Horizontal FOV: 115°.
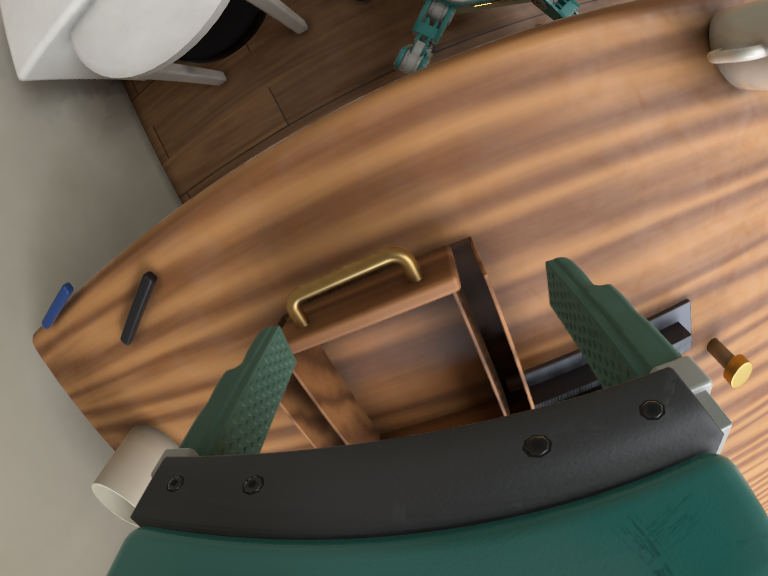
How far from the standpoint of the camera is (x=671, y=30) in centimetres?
22.2

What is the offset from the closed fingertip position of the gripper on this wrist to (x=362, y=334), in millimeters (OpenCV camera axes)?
(-32, 33, 208)

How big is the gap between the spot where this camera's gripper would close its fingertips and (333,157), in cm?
20.5

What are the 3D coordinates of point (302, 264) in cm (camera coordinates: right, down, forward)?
(-7.6, -2.2, 35.1)

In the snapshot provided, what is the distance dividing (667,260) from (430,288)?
264mm

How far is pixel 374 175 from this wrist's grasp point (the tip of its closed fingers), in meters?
0.193

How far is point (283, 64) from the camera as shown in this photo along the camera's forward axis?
91.3cm

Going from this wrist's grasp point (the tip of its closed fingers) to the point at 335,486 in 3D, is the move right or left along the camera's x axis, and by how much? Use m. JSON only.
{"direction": "left", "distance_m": 0.020}

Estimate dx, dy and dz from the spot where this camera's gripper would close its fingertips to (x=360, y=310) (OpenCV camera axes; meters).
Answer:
(-0.029, 0.005, 0.127)

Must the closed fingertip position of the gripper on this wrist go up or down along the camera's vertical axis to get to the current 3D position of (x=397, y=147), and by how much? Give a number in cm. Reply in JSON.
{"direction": "up", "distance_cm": 12.7}

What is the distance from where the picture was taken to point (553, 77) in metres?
0.262

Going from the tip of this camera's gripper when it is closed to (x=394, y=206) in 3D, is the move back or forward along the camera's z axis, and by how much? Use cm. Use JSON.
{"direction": "forward", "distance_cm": 17.0}

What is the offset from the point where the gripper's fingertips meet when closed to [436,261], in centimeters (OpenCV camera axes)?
(2.9, -3.2, 14.3)

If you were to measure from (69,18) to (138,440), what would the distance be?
797 mm

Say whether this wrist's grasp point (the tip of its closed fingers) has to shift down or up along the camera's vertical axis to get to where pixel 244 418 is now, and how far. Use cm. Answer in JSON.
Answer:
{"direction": "down", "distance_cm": 3.1}

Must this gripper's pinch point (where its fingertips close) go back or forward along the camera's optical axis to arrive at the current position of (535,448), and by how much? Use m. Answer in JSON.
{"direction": "back", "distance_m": 0.099}

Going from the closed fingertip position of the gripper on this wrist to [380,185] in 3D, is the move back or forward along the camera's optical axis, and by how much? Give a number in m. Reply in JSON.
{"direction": "forward", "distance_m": 0.163}

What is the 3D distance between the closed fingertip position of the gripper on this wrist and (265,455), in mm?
93

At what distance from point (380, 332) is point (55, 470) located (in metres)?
0.665

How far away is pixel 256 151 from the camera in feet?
3.359
